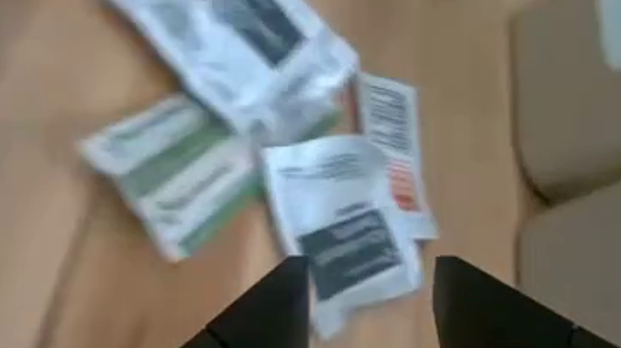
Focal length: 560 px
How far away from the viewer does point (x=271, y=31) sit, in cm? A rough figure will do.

17 cm

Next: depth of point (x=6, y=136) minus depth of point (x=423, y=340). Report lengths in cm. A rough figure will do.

-7 cm

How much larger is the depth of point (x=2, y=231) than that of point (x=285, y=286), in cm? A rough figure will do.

2 cm

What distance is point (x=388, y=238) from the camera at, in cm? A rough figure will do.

19 cm

